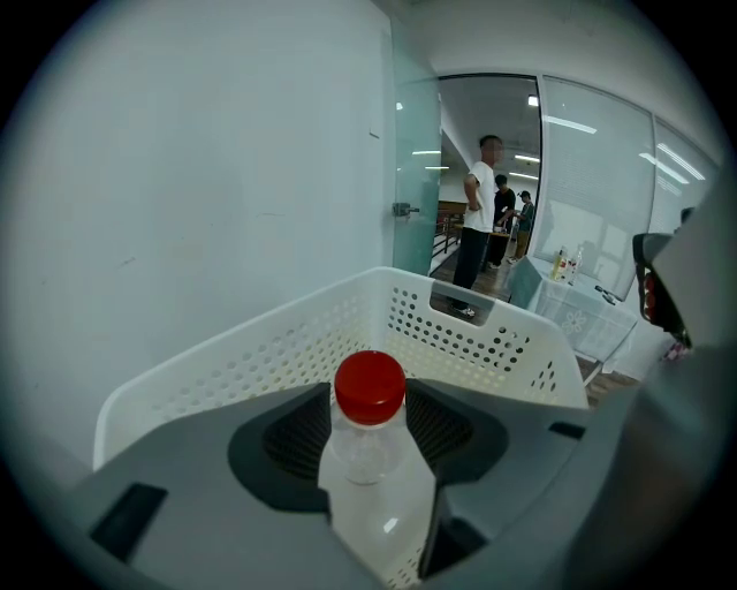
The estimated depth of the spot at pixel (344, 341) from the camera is 246 millimetres.
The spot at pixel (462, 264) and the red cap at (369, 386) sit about 1784 millimetres from each other.
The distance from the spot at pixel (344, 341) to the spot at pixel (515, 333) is 224 millimetres.
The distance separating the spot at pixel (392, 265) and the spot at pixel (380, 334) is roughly 826 millimetres.
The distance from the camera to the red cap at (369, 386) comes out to 90 millimetres.
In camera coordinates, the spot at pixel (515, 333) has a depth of 169 millimetres.
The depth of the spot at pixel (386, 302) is 274 millimetres.
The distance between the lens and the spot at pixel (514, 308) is 166 millimetres.
